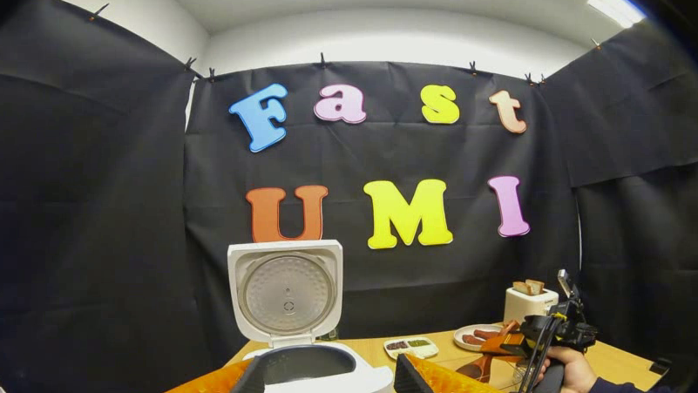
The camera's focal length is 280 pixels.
Would you say the surface at [193, 300] is behind the surface at [427, 133], depth-wise, from the camera's view?

No

Give the depth of the surface at [469, 145] relative to the camera.

Approx. 113.4 centimetres

The surface at [268, 37] is how far from the camera?

Approx. 174.2 centimetres

Which has more distance from the camera: the surface at [390, 255] or the surface at [319, 281]?

The surface at [390, 255]

What's the depth of the surface at [160, 117] in this frame?

Approx. 89.8 centimetres

How far does the surface at [160, 117] sit from the surface at [268, 37]?

Approx. 132.8 centimetres

Between the surface at [469, 145] and the surface at [390, 255], how far is it?

Approx. 64.5 centimetres

